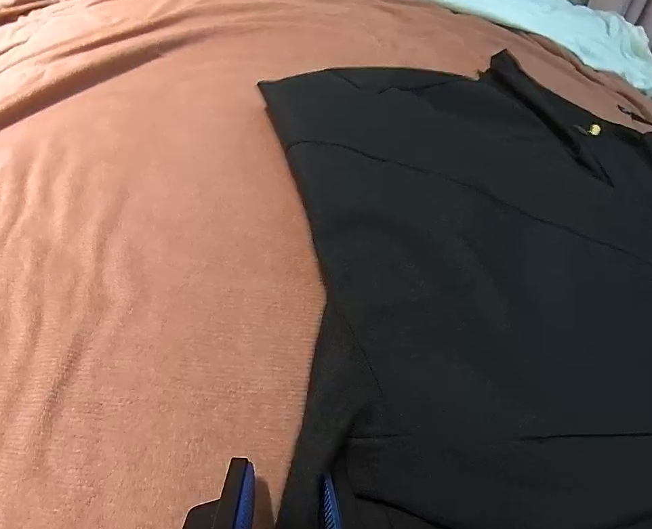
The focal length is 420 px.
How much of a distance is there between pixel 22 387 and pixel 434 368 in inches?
6.01

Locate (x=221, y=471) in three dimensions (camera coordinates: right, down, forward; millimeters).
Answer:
(-33, 65, 117)

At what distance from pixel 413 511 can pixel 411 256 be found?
0.321 ft

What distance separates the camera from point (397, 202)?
18.9 centimetres

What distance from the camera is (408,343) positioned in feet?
0.472

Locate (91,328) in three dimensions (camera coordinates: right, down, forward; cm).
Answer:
(-9.1, 2.1, 14.2)

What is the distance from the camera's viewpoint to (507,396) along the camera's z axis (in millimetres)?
137

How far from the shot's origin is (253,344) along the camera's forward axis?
0.150m

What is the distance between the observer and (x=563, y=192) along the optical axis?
0.792ft

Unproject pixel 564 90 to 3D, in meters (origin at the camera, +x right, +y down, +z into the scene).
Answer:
(0.301, -0.238, 0.436)

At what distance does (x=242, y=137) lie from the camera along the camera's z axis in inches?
9.36

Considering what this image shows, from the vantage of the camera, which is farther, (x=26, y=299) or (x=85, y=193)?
(x=85, y=193)

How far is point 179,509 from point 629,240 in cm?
30.2

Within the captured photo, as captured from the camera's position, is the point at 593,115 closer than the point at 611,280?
No

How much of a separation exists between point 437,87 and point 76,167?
0.249 m

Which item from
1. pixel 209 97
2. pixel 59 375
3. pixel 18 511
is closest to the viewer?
pixel 18 511

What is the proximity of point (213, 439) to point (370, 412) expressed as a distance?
2.06 inches

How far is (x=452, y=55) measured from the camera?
40.1 centimetres

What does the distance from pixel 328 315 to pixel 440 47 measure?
392 mm

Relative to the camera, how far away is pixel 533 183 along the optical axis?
0.236m

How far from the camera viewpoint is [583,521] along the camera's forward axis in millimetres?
112

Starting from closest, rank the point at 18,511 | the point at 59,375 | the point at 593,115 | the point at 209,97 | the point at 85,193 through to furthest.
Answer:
1. the point at 18,511
2. the point at 59,375
3. the point at 85,193
4. the point at 209,97
5. the point at 593,115

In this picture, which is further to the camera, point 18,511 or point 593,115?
point 593,115
